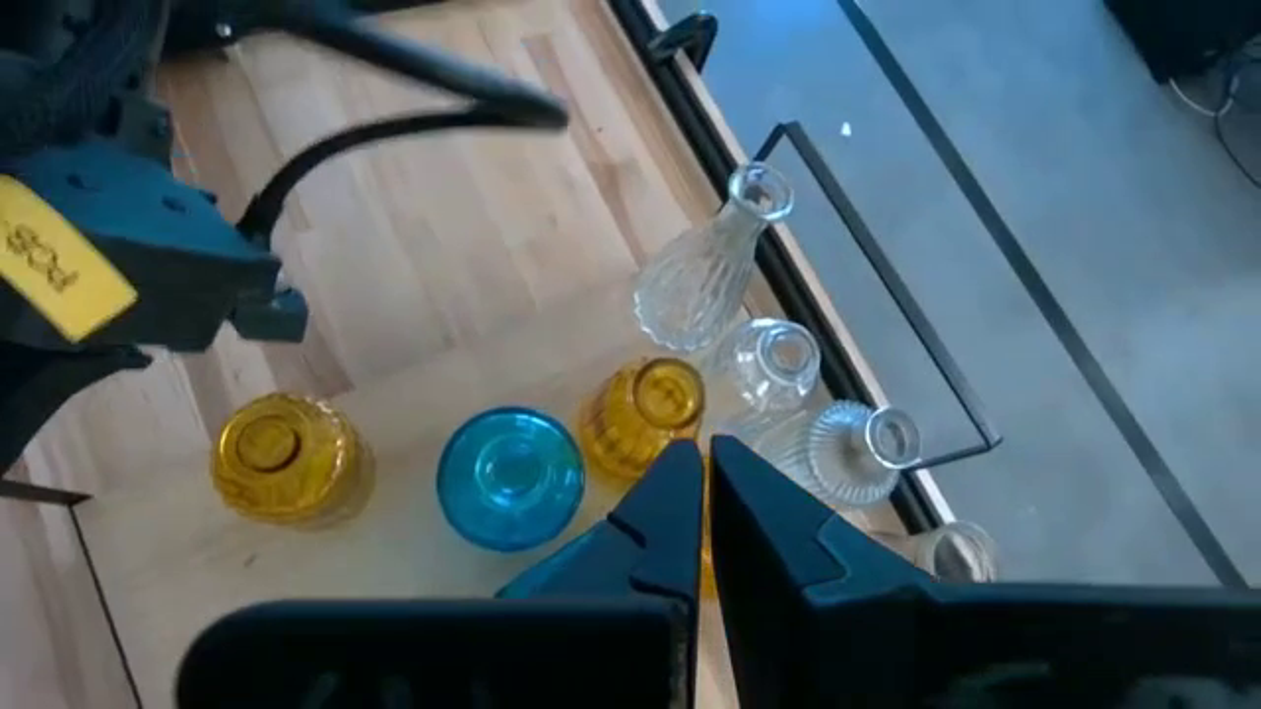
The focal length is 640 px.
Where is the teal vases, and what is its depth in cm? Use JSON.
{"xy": [511, 473], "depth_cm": 29.3}
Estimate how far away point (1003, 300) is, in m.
1.704
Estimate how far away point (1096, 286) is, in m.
1.802
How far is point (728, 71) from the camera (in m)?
1.730
